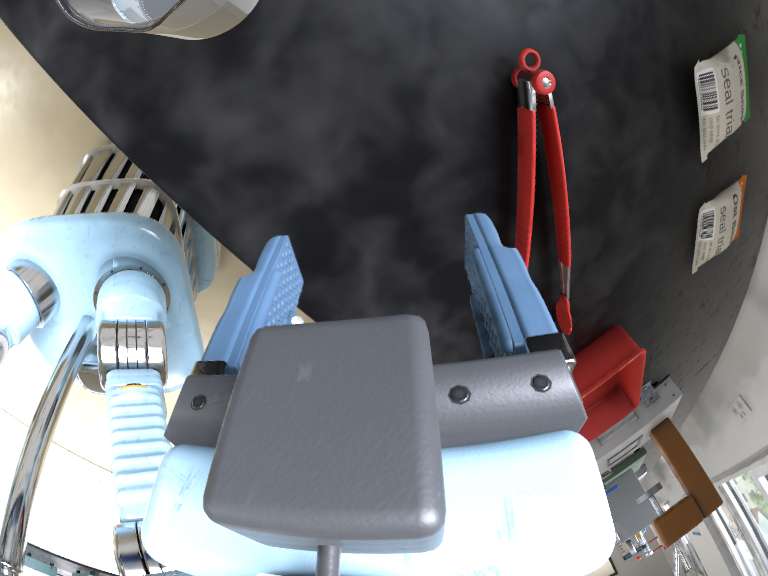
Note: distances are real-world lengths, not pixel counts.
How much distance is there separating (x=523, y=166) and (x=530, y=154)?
1.4 centimetres

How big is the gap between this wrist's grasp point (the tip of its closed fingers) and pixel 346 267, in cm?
9.6

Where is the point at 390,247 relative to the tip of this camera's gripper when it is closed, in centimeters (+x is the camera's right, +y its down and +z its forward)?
(0.7, -1.2, 9.1)

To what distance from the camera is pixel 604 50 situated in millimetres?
181

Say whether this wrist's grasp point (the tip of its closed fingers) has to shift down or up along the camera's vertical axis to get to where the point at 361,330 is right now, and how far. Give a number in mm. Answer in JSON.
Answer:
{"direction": "down", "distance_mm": 24}

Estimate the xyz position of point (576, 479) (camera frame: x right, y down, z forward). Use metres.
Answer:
(0.034, 0.034, 0.048)

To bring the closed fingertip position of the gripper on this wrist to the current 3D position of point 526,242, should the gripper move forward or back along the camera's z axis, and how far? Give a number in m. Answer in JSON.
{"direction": "forward", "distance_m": 0.087}

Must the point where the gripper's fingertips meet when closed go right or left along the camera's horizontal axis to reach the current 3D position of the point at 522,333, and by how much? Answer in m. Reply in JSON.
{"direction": "right", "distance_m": 0.040}

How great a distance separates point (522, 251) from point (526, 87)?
0.408 feet

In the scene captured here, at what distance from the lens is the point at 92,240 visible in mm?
472

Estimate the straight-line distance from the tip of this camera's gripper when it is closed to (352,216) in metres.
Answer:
0.079

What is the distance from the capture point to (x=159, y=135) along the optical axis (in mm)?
163

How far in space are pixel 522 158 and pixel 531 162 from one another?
0.033 ft

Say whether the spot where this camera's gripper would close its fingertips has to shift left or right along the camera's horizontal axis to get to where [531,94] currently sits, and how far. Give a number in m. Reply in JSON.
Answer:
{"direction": "right", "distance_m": 0.093}

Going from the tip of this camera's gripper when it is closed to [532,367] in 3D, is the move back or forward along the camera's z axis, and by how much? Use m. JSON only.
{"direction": "back", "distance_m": 0.088}

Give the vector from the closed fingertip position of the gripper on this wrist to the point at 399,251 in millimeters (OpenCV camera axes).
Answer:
(14, -9, 95)

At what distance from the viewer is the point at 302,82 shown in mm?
169

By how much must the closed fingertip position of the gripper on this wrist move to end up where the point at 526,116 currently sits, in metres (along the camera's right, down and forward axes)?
(0.093, -0.092, 0.032)

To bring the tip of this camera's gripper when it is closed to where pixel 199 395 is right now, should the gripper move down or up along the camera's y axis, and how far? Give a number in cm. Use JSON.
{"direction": "down", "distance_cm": 4.4}

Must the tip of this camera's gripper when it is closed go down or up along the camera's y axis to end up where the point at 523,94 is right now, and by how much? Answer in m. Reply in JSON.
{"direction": "up", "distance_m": 0.105}
